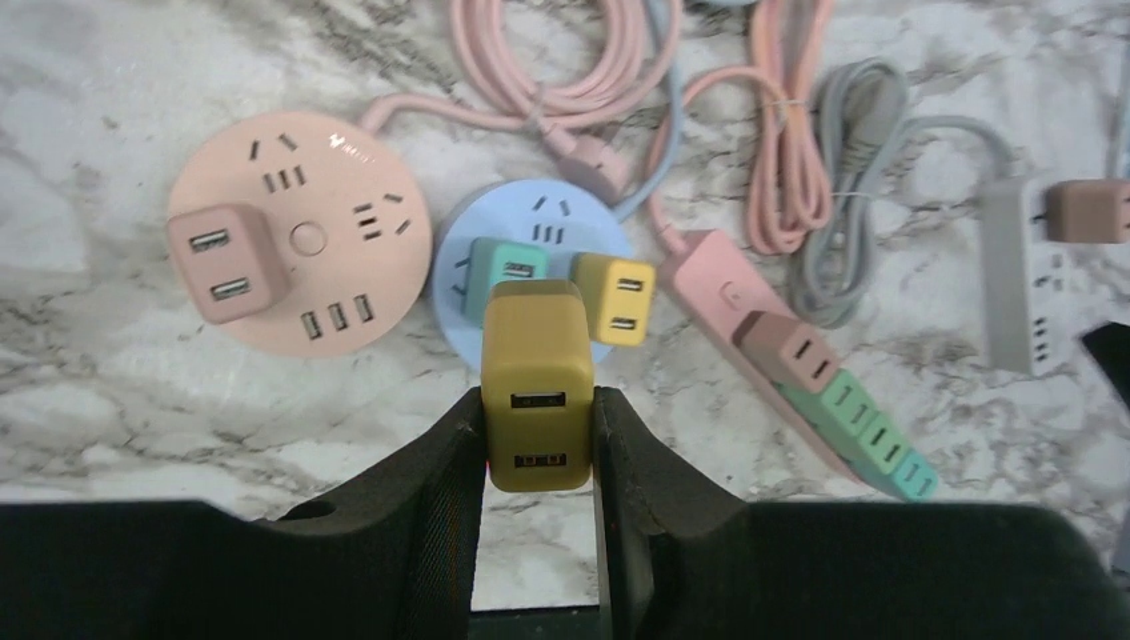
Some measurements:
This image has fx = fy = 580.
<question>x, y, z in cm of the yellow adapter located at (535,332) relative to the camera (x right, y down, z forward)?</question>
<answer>(-0.9, 0.1, 14.1)</answer>
